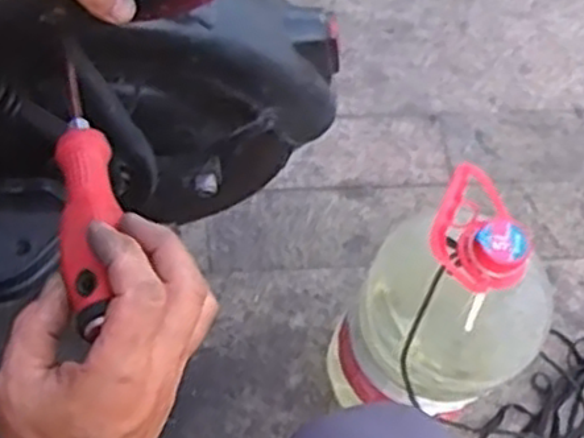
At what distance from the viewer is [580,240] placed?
3.509 ft

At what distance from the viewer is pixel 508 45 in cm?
117.5

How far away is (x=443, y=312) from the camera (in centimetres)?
71.3

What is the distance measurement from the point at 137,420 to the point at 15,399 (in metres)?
0.06

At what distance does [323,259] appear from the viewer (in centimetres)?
101.7

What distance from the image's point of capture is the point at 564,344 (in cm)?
99.4

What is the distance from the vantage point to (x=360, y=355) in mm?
847

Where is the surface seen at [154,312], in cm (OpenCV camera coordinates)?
(-5.9, 3.9, 37.3)

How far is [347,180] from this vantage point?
41.90 inches

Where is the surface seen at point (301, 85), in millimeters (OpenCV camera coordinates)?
(6, -108, 703)

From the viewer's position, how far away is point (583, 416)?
3.154 feet

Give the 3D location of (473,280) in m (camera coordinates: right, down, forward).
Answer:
(0.135, 0.045, 0.681)

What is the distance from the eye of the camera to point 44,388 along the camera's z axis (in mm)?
379
